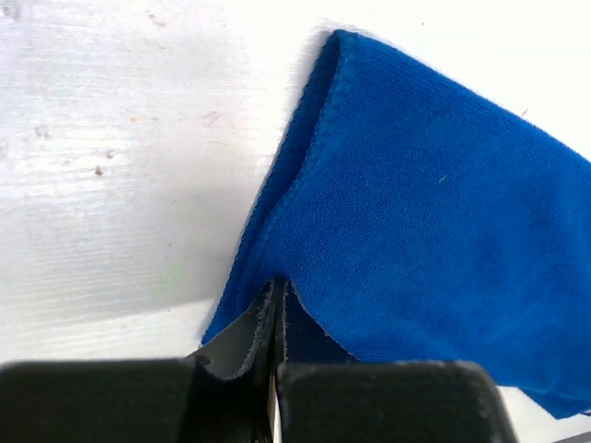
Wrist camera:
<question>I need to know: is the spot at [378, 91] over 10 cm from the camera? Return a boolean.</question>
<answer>True</answer>
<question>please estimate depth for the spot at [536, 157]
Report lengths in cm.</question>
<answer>Roughly 15.1 cm from the viewpoint.</answer>
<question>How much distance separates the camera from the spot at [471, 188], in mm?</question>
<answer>152 mm.</answer>
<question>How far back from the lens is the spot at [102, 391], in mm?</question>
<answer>Roughly 32 mm.</answer>
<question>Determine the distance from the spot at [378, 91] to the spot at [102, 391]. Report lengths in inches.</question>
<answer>Best guess: 4.6 in.</answer>
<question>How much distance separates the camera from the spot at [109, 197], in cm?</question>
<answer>11.9 cm from the camera.</answer>
